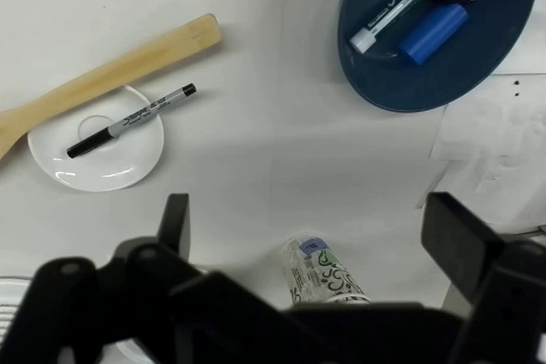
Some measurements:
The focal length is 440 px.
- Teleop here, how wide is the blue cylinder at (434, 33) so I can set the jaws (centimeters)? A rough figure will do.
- About 3 cm.
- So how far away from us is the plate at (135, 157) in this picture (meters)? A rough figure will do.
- 0.44 m.
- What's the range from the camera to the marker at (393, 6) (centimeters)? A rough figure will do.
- I'd say 40 cm.
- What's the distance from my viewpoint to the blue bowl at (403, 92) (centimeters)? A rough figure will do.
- 41 cm from the camera.
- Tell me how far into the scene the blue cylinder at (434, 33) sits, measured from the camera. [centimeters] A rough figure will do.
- Around 41 cm.
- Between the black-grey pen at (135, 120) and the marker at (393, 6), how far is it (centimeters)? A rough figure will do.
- Just about 25 cm.
